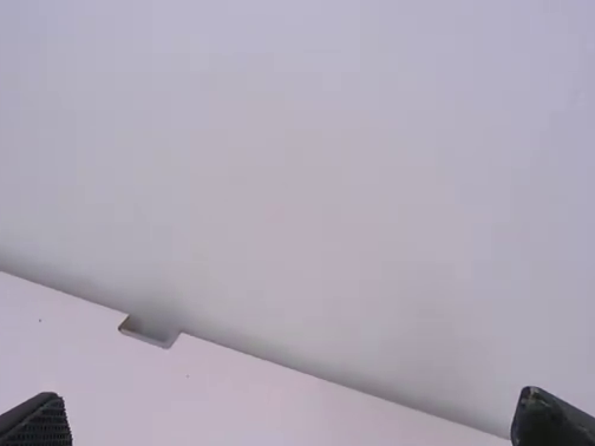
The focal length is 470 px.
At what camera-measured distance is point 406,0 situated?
0.358 m

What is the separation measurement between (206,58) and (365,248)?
22.7 centimetres

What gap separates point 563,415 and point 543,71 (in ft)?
1.126

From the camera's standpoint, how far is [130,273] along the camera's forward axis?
0.538 m

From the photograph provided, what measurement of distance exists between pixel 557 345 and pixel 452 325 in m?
0.099

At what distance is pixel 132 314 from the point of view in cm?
56.5

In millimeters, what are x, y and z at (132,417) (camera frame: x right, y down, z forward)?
(-154, 181, 418)

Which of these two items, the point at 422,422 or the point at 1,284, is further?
the point at 1,284

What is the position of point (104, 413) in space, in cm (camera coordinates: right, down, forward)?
(-17.9, 17.7, 41.4)

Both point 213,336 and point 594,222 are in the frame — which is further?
point 213,336

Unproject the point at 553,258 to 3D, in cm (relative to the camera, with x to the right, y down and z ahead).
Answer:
(22.5, 3.2, 41.0)

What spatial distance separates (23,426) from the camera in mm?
77

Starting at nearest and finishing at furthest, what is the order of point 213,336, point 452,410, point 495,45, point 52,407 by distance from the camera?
point 52,407, point 495,45, point 452,410, point 213,336

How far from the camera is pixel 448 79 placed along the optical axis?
37.2cm

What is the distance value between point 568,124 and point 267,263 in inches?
11.61

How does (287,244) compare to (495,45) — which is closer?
(495,45)

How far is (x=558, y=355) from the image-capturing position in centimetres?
44.8

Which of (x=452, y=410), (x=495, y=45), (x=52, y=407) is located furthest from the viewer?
(x=452, y=410)

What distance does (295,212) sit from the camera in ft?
1.484

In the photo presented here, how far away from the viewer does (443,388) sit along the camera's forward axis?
0.497m

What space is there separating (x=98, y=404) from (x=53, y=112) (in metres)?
0.296

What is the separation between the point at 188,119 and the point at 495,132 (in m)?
0.271

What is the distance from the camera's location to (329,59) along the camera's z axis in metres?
0.388
